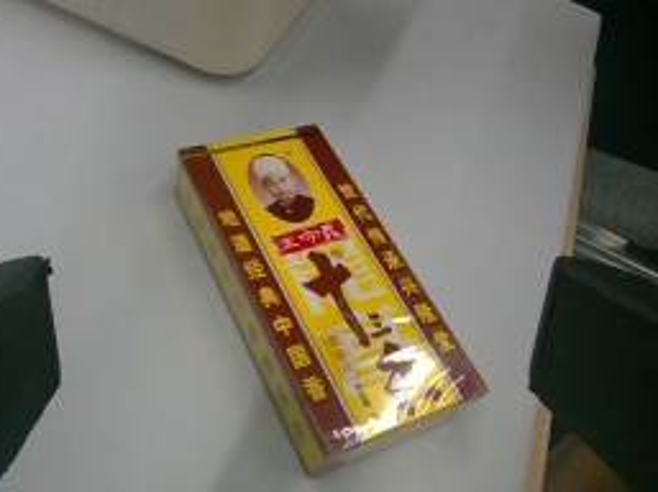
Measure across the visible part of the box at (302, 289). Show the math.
Actual span ≈ 6.1 cm
Edges: (237, 320), (395, 246)
Span in pixels = √((395 − 237)² + (320 − 246)²) = 174 px
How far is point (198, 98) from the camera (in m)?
0.251
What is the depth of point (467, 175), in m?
0.258
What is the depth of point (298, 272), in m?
0.181
